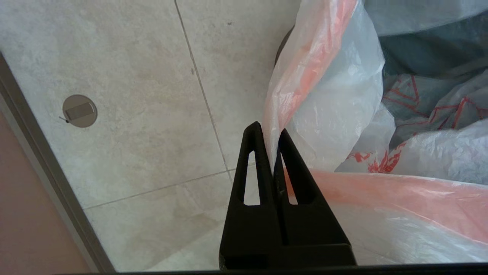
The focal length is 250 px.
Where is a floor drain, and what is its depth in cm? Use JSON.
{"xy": [78, 106], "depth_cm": 45.3}
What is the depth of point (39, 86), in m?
0.44
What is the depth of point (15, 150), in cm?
41.7
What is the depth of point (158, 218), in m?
0.52
